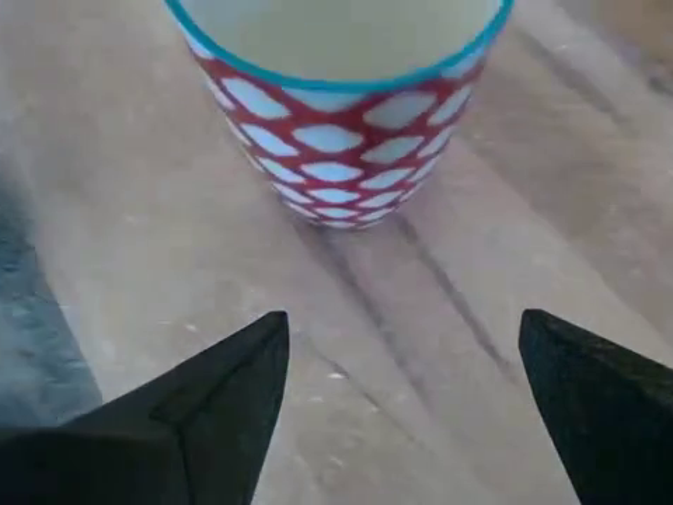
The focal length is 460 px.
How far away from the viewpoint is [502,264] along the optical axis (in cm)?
17.8

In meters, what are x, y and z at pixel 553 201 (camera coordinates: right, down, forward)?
(0.092, -0.022, 0.187)

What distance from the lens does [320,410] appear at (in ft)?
0.543

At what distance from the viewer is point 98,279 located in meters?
0.196

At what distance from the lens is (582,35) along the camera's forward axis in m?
0.220

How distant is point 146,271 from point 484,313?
13.9cm

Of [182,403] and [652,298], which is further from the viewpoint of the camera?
[652,298]

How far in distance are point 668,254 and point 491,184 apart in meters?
0.076

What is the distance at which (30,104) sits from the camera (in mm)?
239

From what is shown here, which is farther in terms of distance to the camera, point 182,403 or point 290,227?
point 290,227

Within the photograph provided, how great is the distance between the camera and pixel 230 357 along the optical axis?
0.077m

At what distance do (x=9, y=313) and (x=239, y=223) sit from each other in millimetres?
99

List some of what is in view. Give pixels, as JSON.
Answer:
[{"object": "mug", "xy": [341, 97]}]

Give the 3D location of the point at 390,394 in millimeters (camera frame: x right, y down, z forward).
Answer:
(20, 52, 165)

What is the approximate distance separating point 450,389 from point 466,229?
6.5cm

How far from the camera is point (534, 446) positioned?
0.152 meters

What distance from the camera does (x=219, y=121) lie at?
0.222 metres

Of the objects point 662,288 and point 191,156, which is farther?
point 191,156
